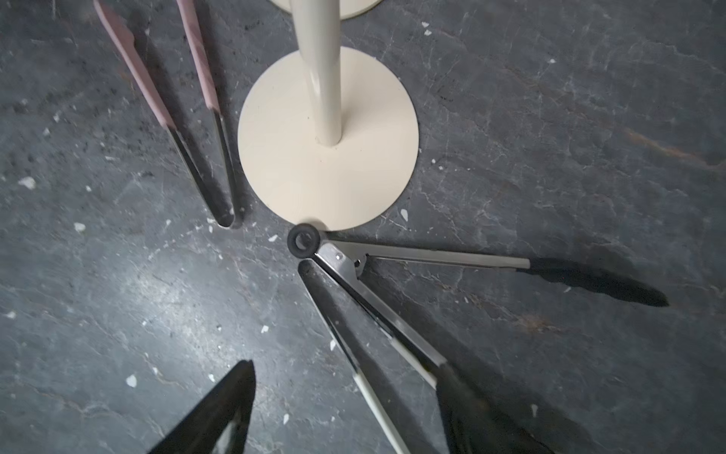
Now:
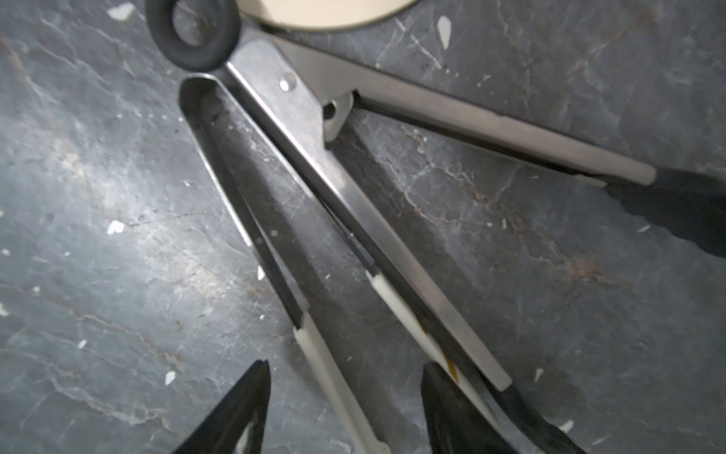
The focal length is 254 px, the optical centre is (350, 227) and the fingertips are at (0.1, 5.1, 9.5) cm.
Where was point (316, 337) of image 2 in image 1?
[365, 382]
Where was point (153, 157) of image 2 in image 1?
[282, 293]
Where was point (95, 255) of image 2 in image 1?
[255, 344]
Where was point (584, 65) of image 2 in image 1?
[482, 211]
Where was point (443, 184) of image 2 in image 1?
[422, 283]
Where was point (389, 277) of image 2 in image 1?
[401, 340]
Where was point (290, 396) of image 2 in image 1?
[355, 432]
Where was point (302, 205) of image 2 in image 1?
[349, 305]
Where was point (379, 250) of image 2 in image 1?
[392, 325]
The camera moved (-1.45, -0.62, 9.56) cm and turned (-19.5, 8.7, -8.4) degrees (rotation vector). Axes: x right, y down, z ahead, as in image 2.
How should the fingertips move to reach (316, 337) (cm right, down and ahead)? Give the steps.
Same point in image 1: (365, 382)
Lens distortion: small, but non-square pixels can throw off triangulation
Depth ~ 10.6 cm
Right of the camera ~ -1.4 cm
Down from the camera ~ 4.3 cm
Offset = (right, down, depth) - fingertips = (-1.4, 4.3, 10.6) - (0.1, 5.1, 9.5) = (-1.5, -0.8, 1.1) cm
Is that point where the fingertips would close? maybe
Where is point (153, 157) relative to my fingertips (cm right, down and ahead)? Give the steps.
Same point in image 1: (282, 293)
Lens distortion: small
With the camera's turn undone = (282, 293) rotated by (19.5, -8.7, 8.4) degrees = (238, 193)
Disparity in x = 238 - 153 = 85 px
Pixels from centre = 238 - 350 = -112 px
Depth = (focal length * move right - pixels from centre * move ahead) / disparity = (254 * (-1.45) - (-112) * 9.56) / 85 = (-368.3 - (-1070.72)) / 85 = 702.42 / 85 = 8.3 cm
Right of the camera ~ -6.4 cm
Down from the camera ~ -2.1 cm
Offset = (right, down, depth) - fingertips = (-6.4, -2.1, 8.3) - (0.1, 5.1, 9.5) = (-6.5, -7.2, -1.2) cm
Is that point where the fingertips would close? no
